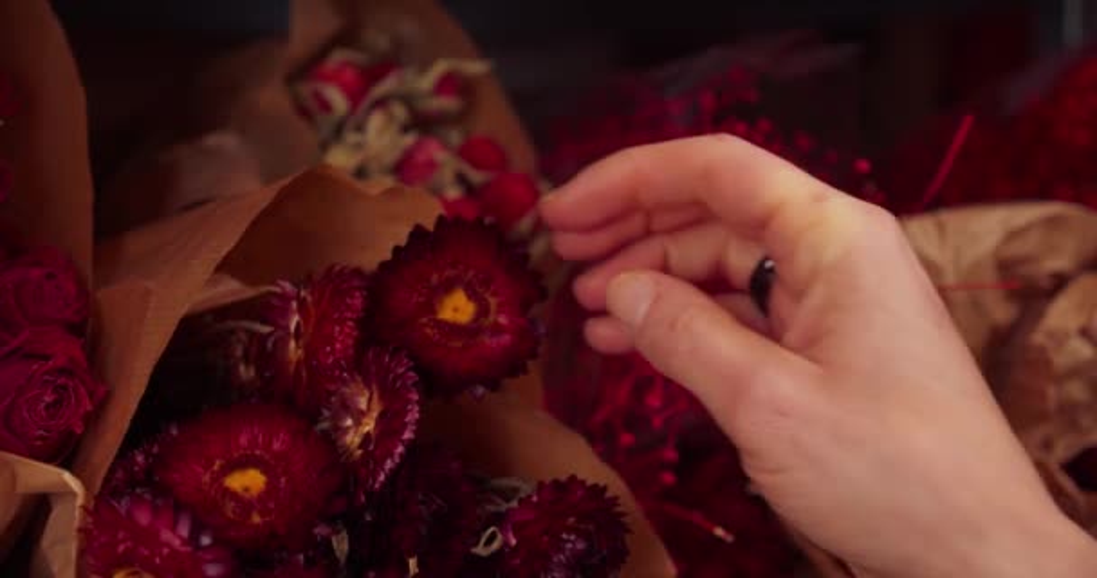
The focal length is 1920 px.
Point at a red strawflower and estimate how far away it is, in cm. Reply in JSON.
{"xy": [253, 474], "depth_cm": 53.6}
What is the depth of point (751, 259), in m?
0.664
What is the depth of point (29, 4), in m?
0.593
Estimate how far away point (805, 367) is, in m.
0.545
